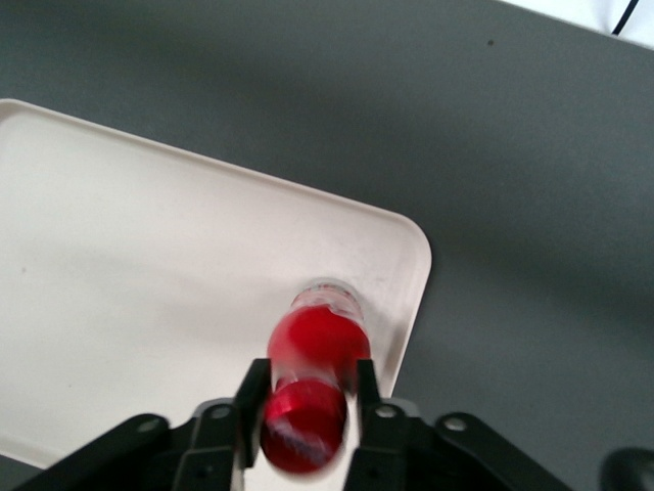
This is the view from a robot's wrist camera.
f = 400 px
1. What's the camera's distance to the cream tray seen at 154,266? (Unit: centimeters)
30.8
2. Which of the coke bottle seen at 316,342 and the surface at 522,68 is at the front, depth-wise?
coke bottle seen at 316,342
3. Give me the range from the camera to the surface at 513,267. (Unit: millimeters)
300
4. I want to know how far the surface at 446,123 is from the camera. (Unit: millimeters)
304
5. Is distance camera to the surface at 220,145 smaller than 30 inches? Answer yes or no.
yes
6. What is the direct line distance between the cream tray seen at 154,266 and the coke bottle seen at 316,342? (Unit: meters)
0.197
